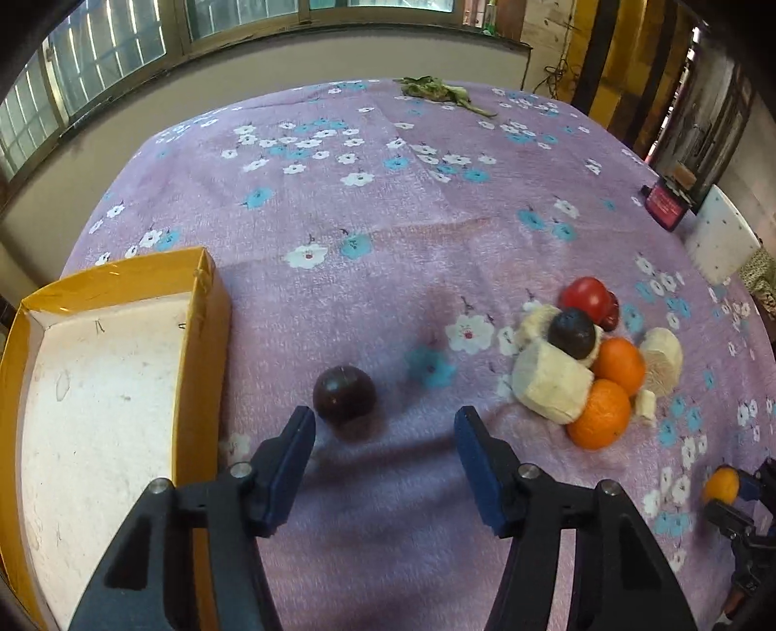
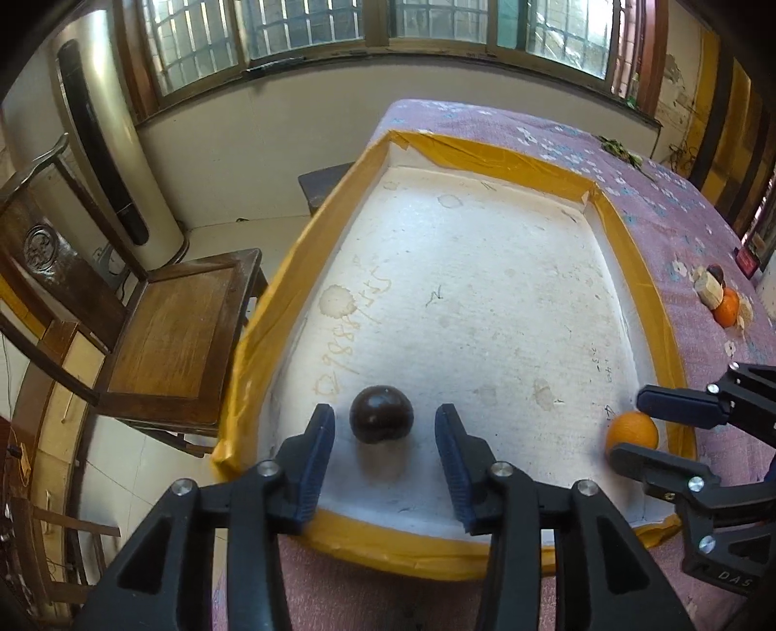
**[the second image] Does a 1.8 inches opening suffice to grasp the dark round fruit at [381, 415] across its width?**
yep

